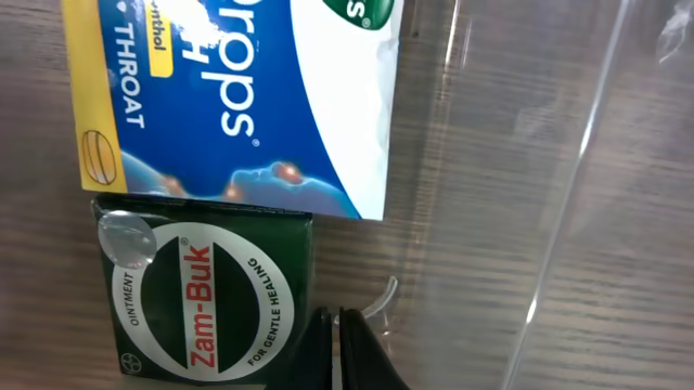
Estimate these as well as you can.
depth at the green Zam-Buk box at (201, 293): 10.2 cm
the spot at pixel (123, 304) depth estimate: 10.5 cm
the green Zam-Buk box at (201, 293)–the spot at pixel (461, 137) distance: 9.7 cm
the spot at pixel (387, 46) → the spot at pixel (503, 50) length: 5.6 cm
lens-to-spot at pixel (123, 221) distance: 9.6 cm
shallower of the spot at pixel (461, 137) and the spot at pixel (291, 239): The spot at pixel (291, 239)
the spot at pixel (503, 50) range from camera: 11.2 cm
